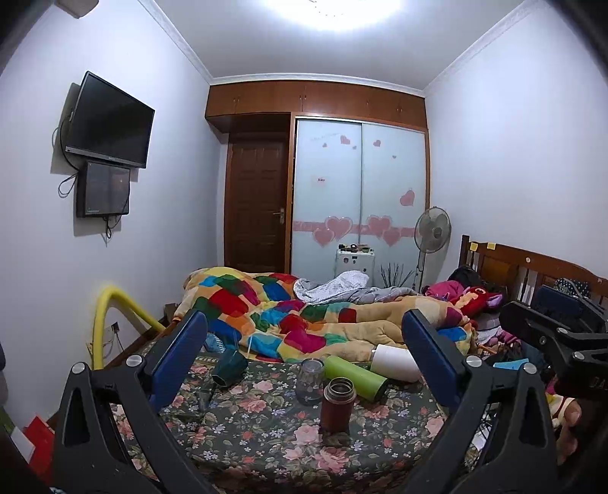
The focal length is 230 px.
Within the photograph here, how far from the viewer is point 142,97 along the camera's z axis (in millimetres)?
1133

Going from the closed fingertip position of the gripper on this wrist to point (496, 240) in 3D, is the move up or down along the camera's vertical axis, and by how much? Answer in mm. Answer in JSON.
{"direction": "up", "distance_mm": 64}

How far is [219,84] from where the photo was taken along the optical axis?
220.1 cm

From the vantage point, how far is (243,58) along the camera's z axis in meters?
1.778

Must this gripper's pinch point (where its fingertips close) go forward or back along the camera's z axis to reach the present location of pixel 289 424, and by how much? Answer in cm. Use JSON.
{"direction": "forward", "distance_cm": 25.3}

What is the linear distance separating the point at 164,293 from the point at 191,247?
71.3 cm

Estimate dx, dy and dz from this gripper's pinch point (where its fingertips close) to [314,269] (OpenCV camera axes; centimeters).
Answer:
(10.7, 23.9, 239.8)

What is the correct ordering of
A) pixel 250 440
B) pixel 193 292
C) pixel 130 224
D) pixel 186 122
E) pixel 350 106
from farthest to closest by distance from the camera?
pixel 350 106
pixel 186 122
pixel 130 224
pixel 193 292
pixel 250 440

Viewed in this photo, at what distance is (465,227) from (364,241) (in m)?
1.092

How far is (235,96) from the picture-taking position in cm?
224.1

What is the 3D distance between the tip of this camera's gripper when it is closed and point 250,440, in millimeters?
418

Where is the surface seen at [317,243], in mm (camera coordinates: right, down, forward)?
(129, -18, 2502)

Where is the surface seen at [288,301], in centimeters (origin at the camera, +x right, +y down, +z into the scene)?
(-8.5, 29.2, 118.8)

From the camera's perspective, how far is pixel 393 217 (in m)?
2.434

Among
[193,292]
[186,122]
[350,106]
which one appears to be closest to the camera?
[193,292]

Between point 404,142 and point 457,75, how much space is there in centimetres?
105.5

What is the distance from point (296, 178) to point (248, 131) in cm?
120.5

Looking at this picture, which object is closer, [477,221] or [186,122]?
[477,221]

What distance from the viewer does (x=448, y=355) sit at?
7.3 cm

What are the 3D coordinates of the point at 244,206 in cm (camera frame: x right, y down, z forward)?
(-82.6, -52.4, 308.0)

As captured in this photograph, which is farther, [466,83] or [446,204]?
[446,204]

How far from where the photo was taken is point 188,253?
7.473ft

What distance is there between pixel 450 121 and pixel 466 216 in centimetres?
98.6

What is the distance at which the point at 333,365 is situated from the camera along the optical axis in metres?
0.515

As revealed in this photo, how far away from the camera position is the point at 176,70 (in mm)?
1433

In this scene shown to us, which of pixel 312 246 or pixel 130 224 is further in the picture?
pixel 312 246

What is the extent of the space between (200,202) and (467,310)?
8.886 ft
